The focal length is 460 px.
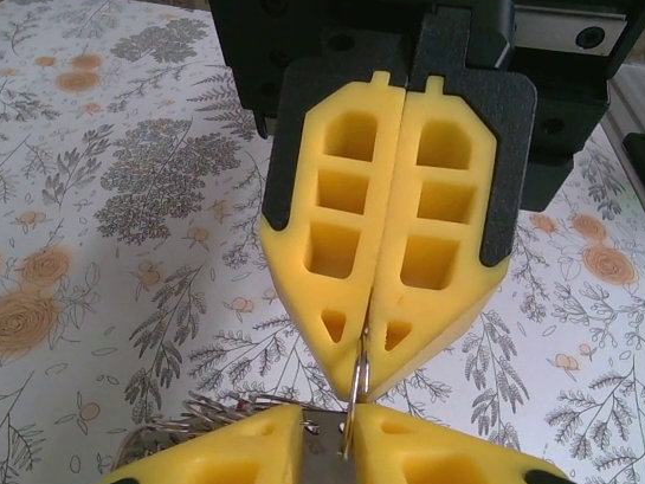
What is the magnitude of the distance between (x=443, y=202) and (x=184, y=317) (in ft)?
0.712

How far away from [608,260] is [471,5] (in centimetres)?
31.3

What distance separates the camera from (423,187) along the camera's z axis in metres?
0.094

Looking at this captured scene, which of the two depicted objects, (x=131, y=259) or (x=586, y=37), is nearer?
(x=586, y=37)

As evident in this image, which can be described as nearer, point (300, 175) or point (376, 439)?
point (376, 439)

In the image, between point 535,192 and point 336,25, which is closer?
point 336,25

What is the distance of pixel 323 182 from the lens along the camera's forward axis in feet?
0.318

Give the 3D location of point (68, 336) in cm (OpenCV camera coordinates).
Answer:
(-14.5, 5.4, 26.0)

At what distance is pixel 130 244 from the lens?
1.024ft

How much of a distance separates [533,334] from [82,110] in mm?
414

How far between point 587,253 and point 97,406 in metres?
0.346

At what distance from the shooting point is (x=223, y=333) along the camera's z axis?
0.890 ft

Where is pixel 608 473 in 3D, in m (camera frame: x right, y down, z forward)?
(0.149, 0.121, 0.234)

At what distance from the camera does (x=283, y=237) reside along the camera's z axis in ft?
0.307

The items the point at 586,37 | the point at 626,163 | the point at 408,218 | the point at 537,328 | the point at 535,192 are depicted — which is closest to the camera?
the point at 408,218

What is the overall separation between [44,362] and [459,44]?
25.8 centimetres

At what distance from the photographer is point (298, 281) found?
0.092 metres

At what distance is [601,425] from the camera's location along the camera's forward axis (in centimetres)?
25.2

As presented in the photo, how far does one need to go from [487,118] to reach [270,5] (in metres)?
0.059

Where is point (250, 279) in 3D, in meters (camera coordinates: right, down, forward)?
(-0.047, 0.025, 0.301)

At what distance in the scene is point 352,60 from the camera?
10.1cm

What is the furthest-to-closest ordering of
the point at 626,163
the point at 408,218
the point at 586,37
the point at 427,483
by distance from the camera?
the point at 626,163, the point at 586,37, the point at 408,218, the point at 427,483

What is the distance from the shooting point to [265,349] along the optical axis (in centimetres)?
26.6
